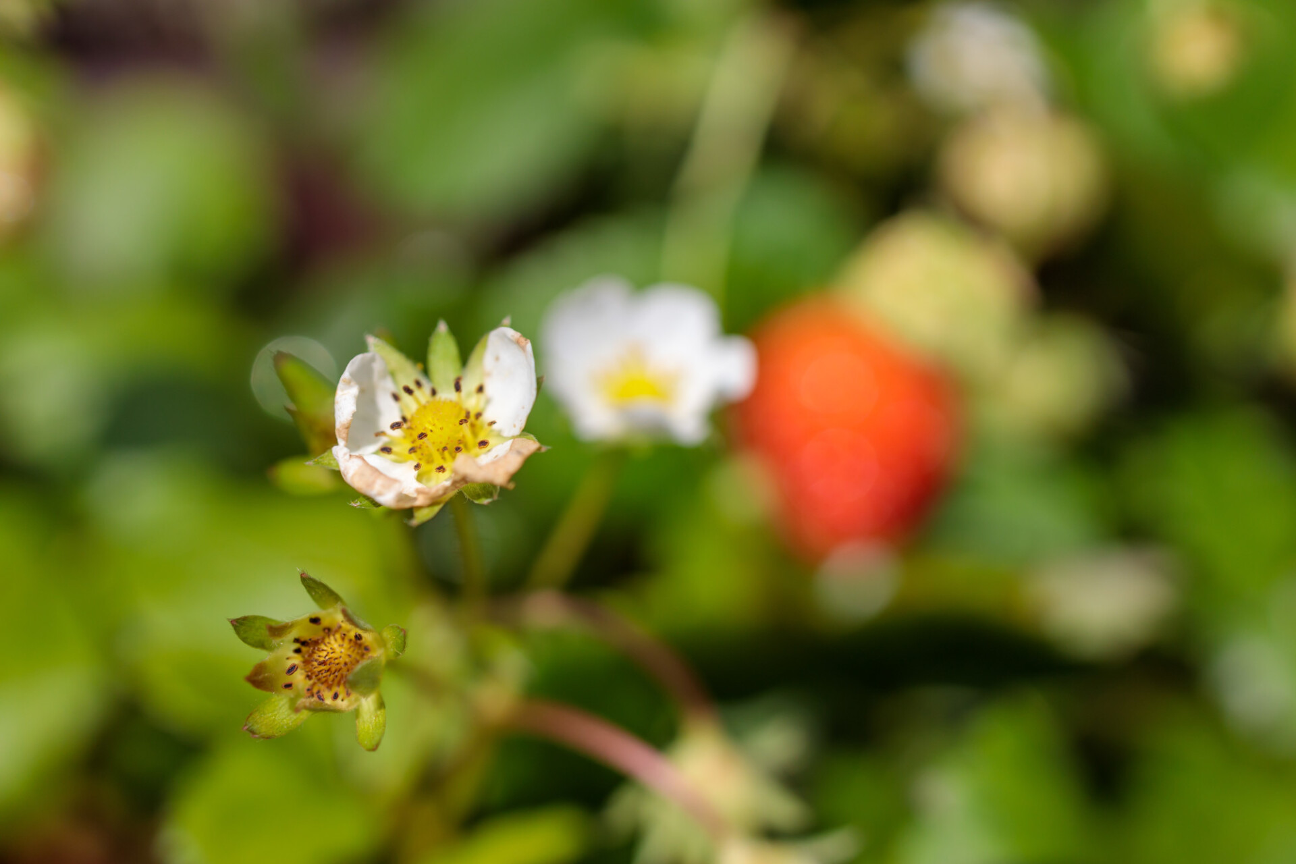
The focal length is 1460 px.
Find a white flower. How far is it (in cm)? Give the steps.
Position in the image: (643, 359)
Edges: (545, 343), (754, 380)
Apparent span = √((754 - 545)² + (380 - 343)²) = 212 px
Physical span ≈ 1.9 cm
Distance from the camera = focal length · physical span / apparent span = 1460 · 1.9 / 212 = 13.1 cm
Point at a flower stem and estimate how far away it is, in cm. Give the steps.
Position in the image: (615, 754)
Edges: (520, 703), (725, 827)
Apparent span = √((725 - 520)² + (827 - 703)²) = 240 px
Physical span ≈ 2.1 cm
Distance from the camera = focal length · physical span / apparent span = 1460 · 2.1 / 240 = 12.8 cm
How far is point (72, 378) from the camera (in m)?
0.197
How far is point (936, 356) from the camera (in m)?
0.199
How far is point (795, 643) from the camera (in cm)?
17.3
